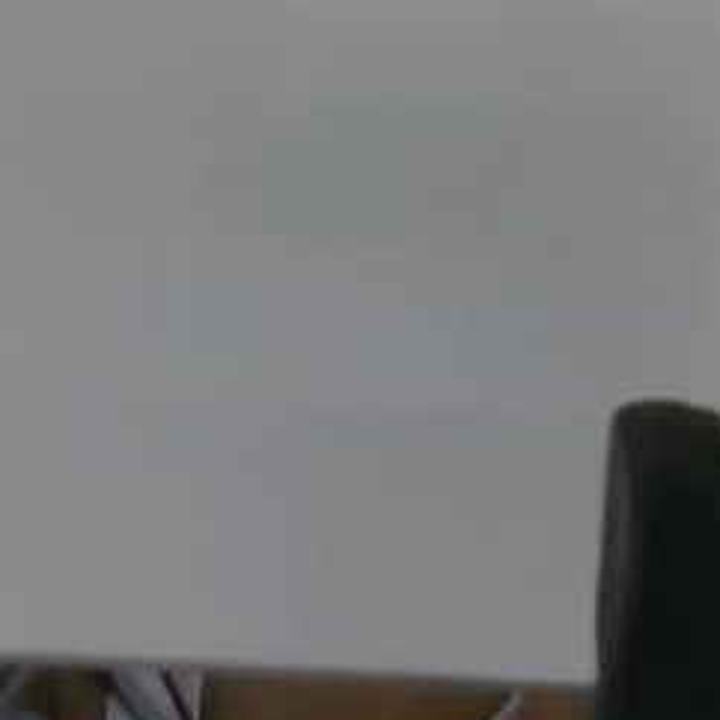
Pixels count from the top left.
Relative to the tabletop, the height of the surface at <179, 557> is 0.0cm.
